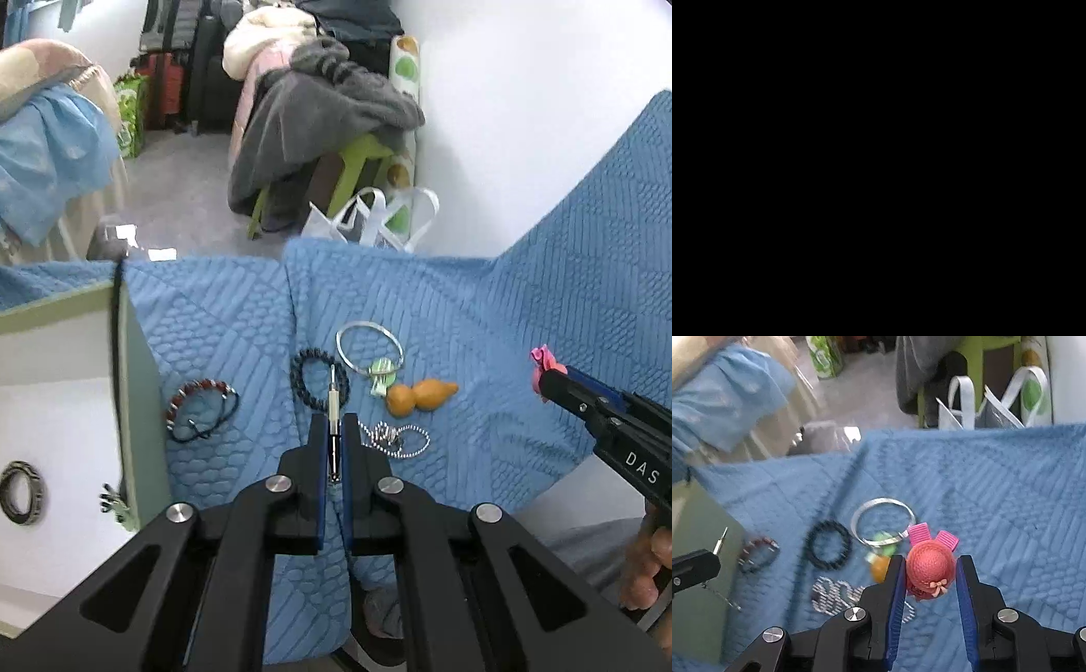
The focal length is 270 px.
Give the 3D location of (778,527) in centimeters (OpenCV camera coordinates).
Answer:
(-12.6, 3.0, 32.3)

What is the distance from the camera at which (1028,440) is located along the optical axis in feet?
1.05

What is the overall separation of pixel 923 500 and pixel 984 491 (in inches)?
2.77

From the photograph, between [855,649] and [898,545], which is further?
[898,545]

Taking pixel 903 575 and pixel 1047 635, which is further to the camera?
pixel 903 575

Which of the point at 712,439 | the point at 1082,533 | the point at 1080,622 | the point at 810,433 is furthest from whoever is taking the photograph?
the point at 810,433

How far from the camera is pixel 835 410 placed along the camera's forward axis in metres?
1.20

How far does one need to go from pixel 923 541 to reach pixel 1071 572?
0.638ft

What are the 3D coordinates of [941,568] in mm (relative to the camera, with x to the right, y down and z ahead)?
(27, 29, 116)

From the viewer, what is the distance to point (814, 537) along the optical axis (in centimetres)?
29.0

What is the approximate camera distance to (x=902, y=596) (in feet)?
0.34

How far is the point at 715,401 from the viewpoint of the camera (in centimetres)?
51.0

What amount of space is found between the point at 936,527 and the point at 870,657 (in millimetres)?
216

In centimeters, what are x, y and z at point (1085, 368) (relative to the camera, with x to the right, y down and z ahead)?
(45.0, -30.9, 42.0)

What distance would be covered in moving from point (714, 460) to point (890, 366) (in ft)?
3.66

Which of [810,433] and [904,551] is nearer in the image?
[904,551]

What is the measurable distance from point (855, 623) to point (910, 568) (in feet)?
0.16

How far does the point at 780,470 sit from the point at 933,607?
0.947ft

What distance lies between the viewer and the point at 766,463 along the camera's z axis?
0.41 m

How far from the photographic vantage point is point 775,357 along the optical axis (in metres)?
0.70

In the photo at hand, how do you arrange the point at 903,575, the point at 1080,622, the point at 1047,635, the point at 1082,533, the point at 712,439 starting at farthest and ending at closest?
the point at 712,439
the point at 1082,533
the point at 1080,622
the point at 903,575
the point at 1047,635

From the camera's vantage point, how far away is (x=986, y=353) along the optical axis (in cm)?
56.6

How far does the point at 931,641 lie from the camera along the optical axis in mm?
213
